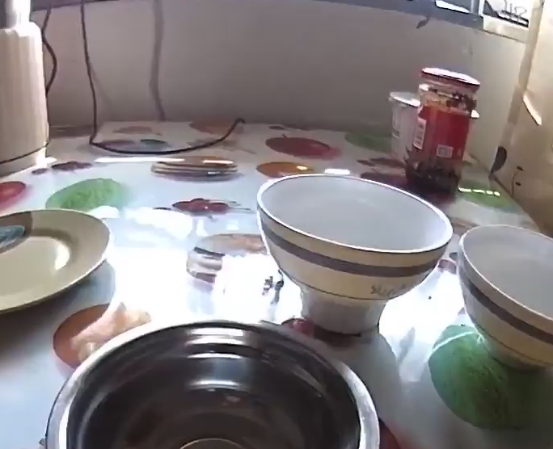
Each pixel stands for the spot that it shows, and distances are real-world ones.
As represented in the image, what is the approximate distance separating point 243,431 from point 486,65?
28.12 inches

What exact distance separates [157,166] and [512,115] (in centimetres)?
49.3

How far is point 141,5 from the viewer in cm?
70.5

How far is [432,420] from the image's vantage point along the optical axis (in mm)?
233

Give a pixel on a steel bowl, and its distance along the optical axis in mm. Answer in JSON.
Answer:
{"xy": [213, 439], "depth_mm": 208}

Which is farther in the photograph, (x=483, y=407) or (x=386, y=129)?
(x=386, y=129)

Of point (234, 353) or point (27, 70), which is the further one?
point (27, 70)

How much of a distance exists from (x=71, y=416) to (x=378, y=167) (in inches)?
19.88

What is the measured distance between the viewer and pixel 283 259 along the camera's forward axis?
0.266 meters

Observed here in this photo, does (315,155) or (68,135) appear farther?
(68,135)

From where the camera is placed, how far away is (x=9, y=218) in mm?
376

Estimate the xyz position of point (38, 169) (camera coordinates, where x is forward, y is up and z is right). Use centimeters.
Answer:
(53.8, 7.8, -27.3)

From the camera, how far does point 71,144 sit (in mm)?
638

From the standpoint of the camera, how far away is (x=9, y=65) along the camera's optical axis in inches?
19.46

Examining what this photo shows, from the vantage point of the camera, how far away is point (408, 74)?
0.736 metres

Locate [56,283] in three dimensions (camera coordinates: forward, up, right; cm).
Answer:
(30.2, -3.3, -14.4)

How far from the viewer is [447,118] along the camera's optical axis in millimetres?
509

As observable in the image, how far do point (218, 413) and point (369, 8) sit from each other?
663 mm
